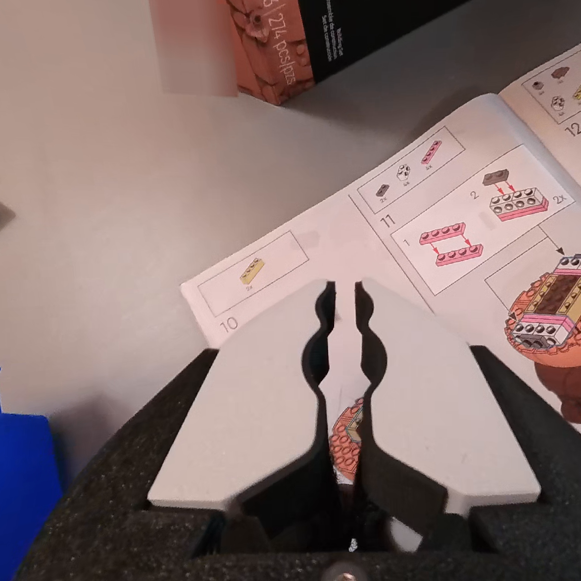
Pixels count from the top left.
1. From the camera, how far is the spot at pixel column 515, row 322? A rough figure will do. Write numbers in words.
Seventeen centimetres
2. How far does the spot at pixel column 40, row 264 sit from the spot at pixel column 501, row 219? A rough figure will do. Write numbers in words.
Twenty-four centimetres
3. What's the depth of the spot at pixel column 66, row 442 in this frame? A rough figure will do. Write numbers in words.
Twenty centimetres
